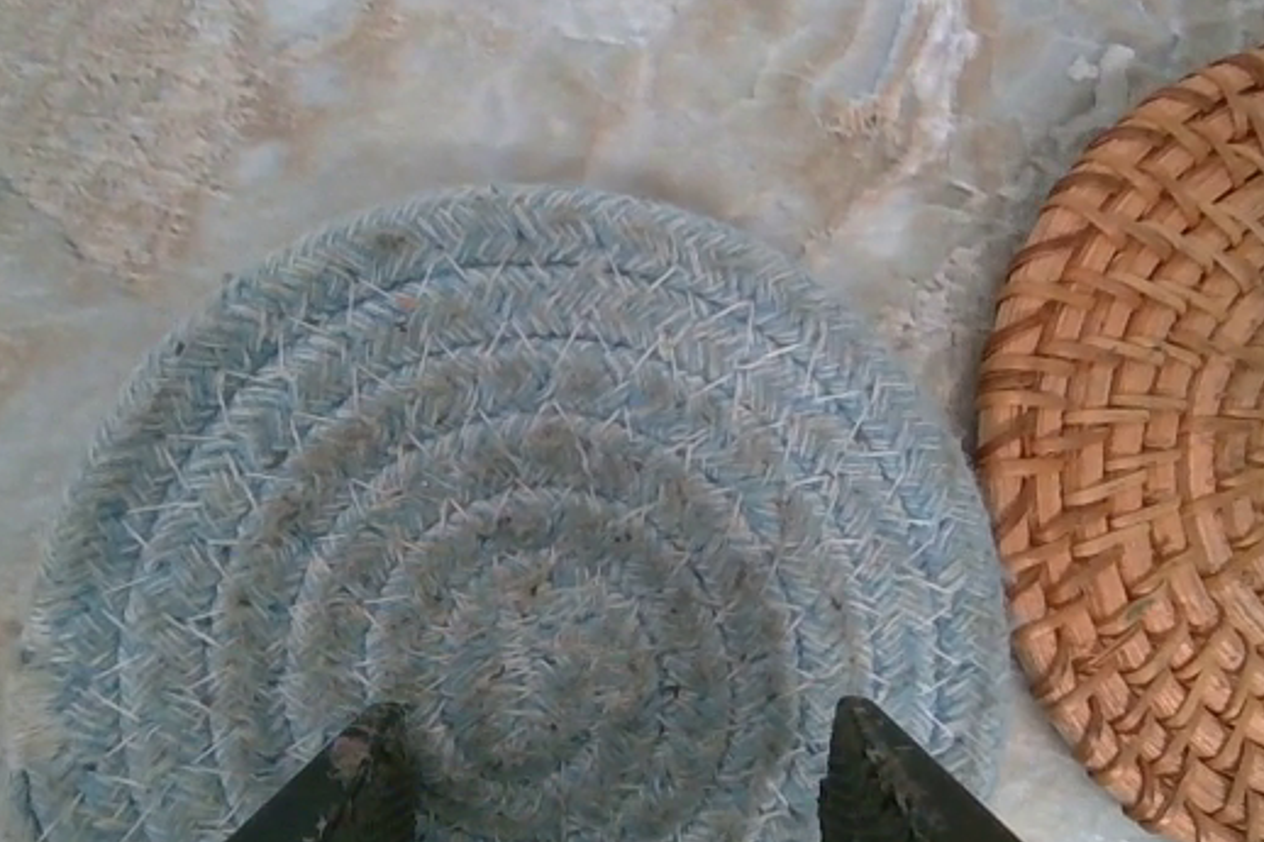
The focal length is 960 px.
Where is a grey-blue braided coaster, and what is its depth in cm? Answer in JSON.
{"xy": [538, 467], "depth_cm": 10.0}
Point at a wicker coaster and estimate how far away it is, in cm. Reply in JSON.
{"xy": [1187, 389], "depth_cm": 11.2}
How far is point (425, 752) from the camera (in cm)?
9.8
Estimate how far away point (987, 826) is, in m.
0.068
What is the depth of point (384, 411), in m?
0.098
